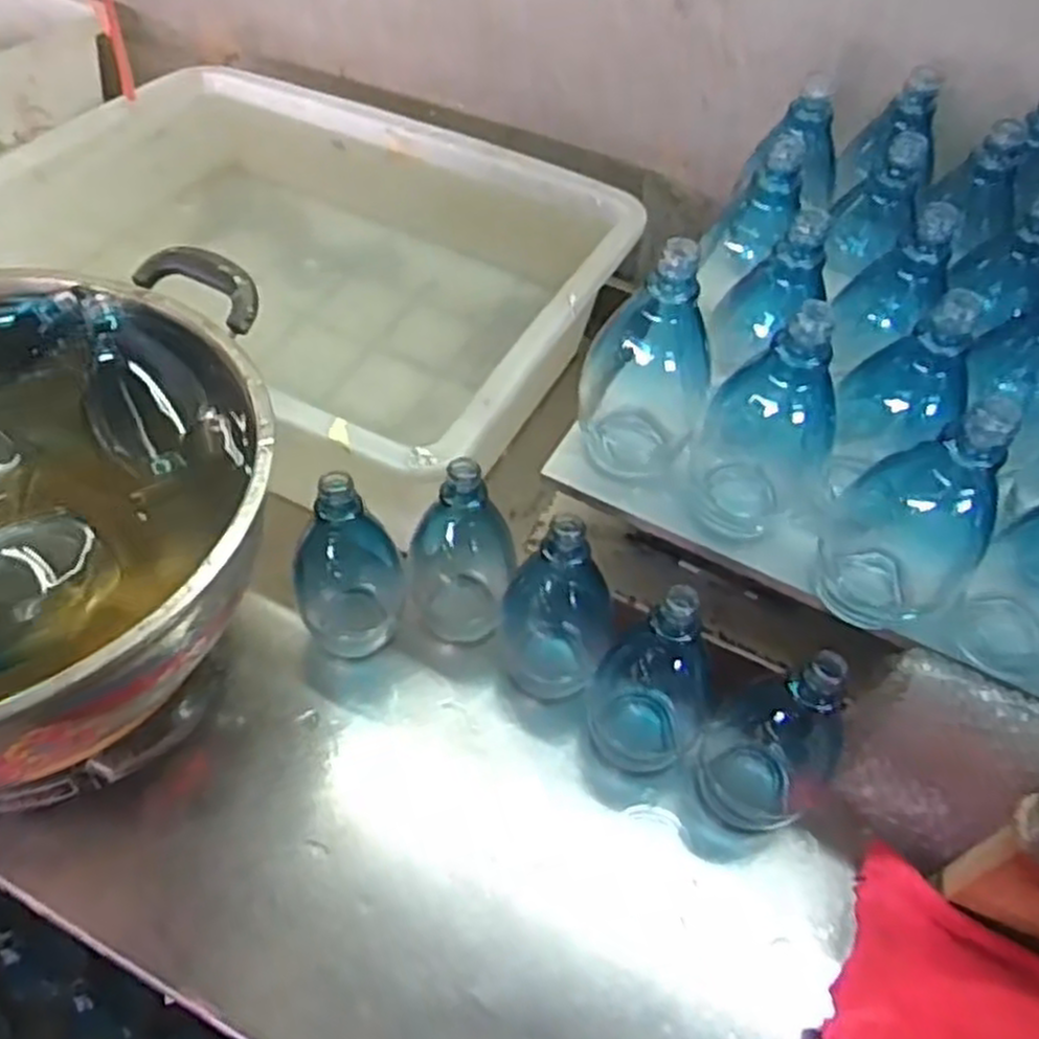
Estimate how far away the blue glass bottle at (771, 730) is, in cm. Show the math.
Edge pixels: (843, 657), (707, 816)
Real size ≈ 12.0 cm
Size in the image = √((843 − 707)² + (816 − 657)²) = 209 px
Focal length ≈ 820 px
Depth = focal length × real size ÷ size in the image = 820 × 12.0 ÷ 209 = 47.1 cm
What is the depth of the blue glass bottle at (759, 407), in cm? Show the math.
Edge pixels: (824, 302), (720, 538)
Real size ≈ 14.4 cm
Size in the image = √((824 − 720)² + (538 − 302)²) = 258 px
Depth = focal length × real size ÷ size in the image = 820 × 14.4 ÷ 258 = 45.8 cm
